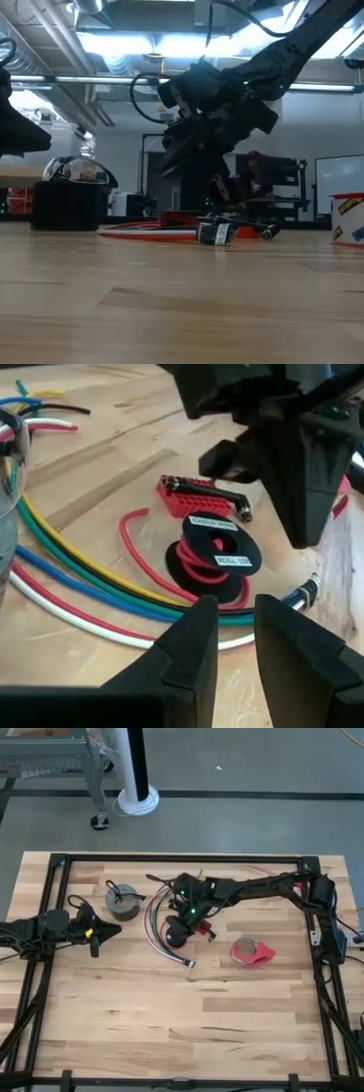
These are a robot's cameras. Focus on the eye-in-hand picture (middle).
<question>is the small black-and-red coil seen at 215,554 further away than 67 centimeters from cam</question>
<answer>No.</answer>
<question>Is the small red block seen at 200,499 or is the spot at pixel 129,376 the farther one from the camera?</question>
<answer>The spot at pixel 129,376.</answer>
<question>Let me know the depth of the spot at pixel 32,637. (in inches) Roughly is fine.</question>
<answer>8 inches.</answer>
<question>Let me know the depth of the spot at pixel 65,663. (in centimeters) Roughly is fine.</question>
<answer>20 centimeters.</answer>
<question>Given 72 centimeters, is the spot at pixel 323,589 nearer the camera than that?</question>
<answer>Yes.</answer>
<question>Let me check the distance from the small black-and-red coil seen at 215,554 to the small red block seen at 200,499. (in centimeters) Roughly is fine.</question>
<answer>10 centimeters.</answer>
